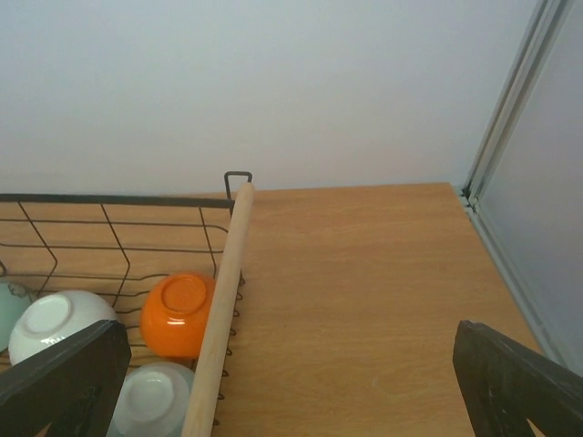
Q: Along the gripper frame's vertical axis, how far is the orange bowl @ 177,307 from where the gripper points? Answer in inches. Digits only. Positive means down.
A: 8.1
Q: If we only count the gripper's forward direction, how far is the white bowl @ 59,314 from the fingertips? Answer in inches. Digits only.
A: 9.8
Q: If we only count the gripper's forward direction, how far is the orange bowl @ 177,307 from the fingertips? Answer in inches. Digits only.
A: 10.1
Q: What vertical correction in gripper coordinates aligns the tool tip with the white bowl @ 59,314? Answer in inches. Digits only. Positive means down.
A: 8.4
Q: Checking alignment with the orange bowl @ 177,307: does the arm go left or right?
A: left
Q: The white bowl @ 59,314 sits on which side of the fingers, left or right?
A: left
